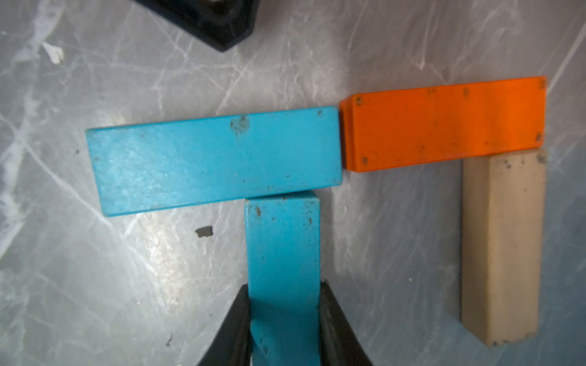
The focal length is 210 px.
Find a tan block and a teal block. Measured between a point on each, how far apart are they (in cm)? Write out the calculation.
Tan block: at (503, 246), depth ≈ 9.5 cm
Teal block: at (282, 240), depth ≈ 8.0 cm
Difference across the image ≈ 10.3 cm
Depth difference = 9.5 - 8.0 = 1.5 cm
Distance = √(difference across the image² + depth difference²) = √(10.3² + 1.5²) = 10.4 cm
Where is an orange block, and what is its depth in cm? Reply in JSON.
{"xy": [444, 123], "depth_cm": 8.5}
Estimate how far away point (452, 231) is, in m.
0.108
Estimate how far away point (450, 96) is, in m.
0.084
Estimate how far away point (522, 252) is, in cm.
9.7
